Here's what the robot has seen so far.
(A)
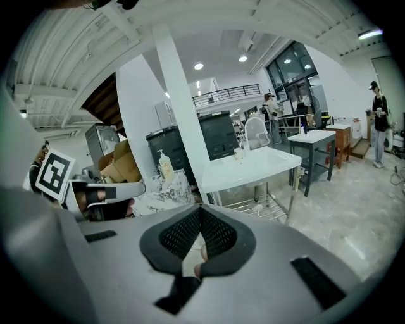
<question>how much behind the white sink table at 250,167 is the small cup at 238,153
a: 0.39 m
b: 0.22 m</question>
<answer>b</answer>
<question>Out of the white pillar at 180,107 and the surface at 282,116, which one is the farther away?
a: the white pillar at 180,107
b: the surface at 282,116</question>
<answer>b</answer>
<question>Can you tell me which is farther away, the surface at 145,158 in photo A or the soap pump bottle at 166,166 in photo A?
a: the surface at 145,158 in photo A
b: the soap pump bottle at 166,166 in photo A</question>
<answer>a</answer>
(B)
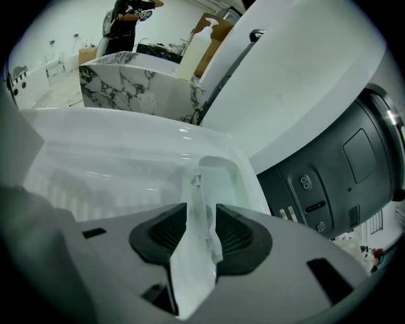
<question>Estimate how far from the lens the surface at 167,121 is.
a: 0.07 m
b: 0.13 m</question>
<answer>b</answer>
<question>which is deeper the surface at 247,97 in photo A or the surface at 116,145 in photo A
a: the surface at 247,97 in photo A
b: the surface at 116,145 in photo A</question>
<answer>a</answer>
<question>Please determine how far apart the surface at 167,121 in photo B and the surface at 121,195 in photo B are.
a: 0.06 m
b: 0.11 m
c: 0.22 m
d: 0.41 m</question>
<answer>b</answer>
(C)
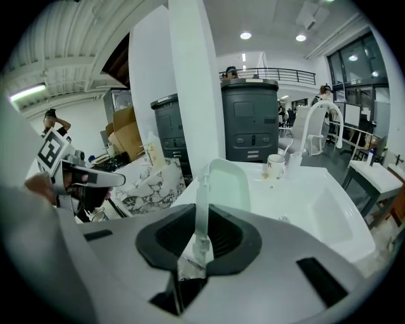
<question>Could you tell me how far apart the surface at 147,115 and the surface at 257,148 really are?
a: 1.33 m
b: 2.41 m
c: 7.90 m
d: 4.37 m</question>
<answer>a</answer>
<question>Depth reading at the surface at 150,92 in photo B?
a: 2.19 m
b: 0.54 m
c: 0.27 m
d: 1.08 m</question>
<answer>c</answer>
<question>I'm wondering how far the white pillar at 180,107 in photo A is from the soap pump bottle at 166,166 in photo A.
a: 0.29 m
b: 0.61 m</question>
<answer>b</answer>
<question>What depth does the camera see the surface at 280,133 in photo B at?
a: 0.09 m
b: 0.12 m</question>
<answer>b</answer>
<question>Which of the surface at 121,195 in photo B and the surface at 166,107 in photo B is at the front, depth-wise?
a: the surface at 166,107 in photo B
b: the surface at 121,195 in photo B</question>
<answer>b</answer>
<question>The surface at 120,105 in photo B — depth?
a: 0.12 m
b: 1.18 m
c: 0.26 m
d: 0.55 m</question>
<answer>c</answer>
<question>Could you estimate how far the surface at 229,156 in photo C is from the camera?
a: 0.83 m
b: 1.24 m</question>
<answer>a</answer>
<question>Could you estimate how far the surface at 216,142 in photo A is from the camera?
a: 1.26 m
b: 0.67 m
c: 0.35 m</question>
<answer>a</answer>
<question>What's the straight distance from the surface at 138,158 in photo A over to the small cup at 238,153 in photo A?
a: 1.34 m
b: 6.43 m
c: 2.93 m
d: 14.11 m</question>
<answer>a</answer>
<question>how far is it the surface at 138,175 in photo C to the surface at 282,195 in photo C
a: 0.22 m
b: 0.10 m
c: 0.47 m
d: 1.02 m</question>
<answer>d</answer>
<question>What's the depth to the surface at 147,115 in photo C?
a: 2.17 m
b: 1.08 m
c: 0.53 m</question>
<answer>b</answer>
